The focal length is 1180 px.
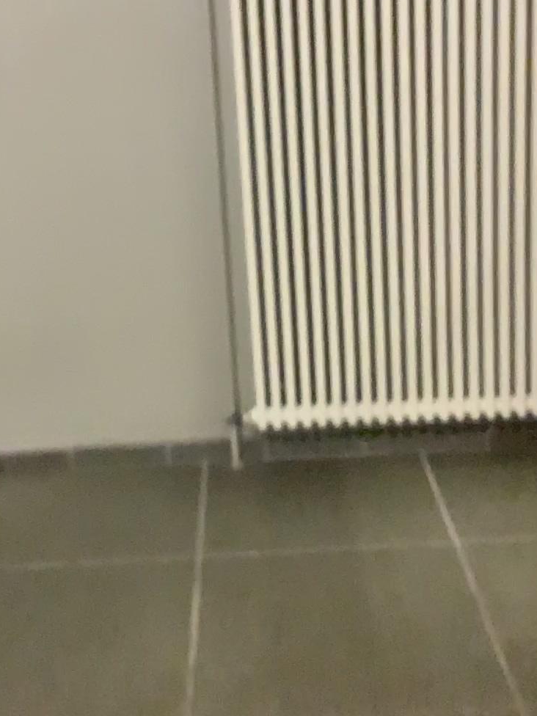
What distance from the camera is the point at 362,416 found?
364cm

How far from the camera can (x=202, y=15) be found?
3342 millimetres

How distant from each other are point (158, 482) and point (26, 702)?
3.79 feet

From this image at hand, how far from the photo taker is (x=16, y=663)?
267cm

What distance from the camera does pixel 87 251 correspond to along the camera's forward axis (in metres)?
3.54

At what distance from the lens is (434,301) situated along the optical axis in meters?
3.50

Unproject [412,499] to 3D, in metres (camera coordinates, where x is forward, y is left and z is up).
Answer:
(3.41, -0.41, -0.40)

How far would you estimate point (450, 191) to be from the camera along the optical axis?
340 centimetres

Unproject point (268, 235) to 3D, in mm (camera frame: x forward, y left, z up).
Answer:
(3446, -2, 360)

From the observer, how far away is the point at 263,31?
129 inches

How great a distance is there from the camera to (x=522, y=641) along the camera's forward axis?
266 cm

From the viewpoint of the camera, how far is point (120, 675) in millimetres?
2608

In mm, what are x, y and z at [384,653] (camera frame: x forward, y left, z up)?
(2648, -254, -647)
